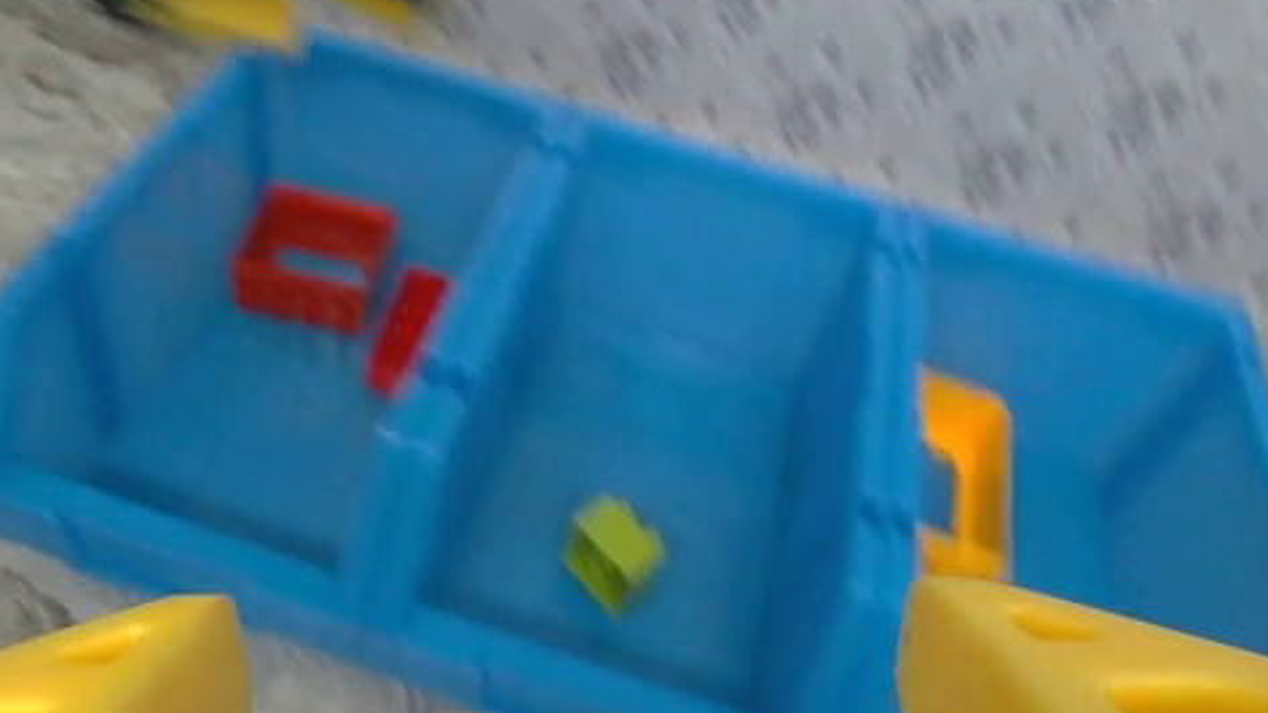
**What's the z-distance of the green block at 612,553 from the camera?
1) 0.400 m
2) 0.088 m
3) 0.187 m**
1

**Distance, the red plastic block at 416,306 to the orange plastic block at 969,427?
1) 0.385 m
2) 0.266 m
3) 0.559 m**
2

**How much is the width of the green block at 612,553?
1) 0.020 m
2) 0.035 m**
2

